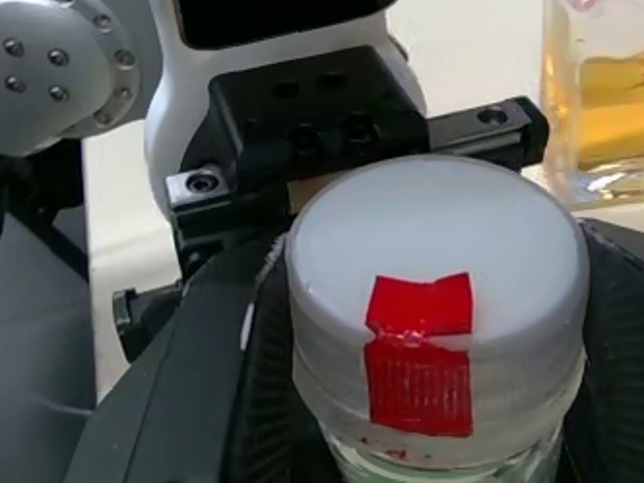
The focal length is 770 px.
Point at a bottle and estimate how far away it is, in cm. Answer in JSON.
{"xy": [445, 441], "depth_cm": 9.2}
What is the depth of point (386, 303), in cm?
8.5
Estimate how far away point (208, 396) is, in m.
0.06
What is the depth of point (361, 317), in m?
0.09
